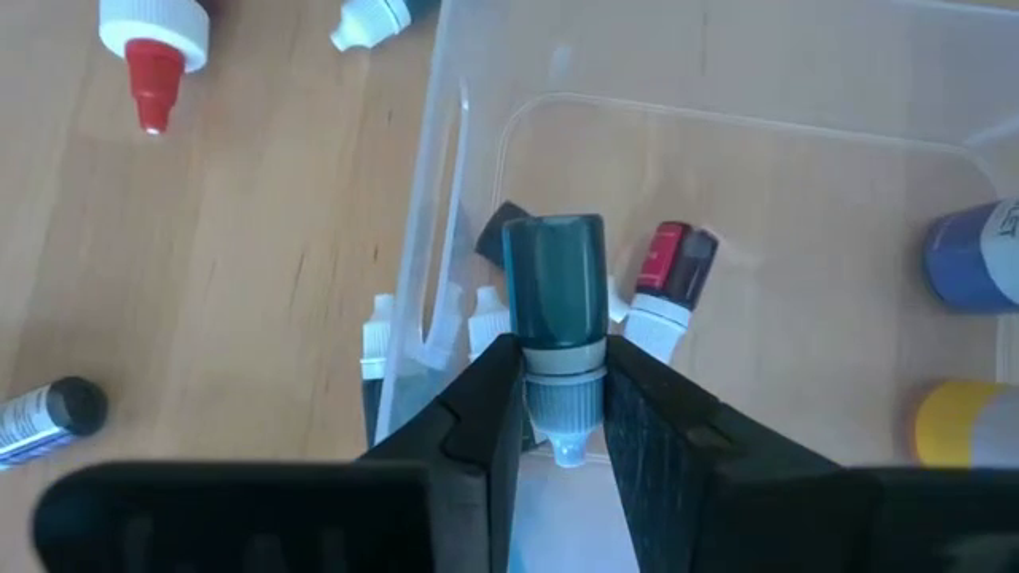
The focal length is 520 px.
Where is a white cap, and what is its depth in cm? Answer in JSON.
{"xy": [362, 26], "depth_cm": 16.4}
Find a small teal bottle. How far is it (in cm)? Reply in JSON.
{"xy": [553, 245], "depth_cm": 9.1}
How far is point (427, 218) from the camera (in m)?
0.17
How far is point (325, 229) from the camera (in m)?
0.17
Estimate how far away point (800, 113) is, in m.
0.18
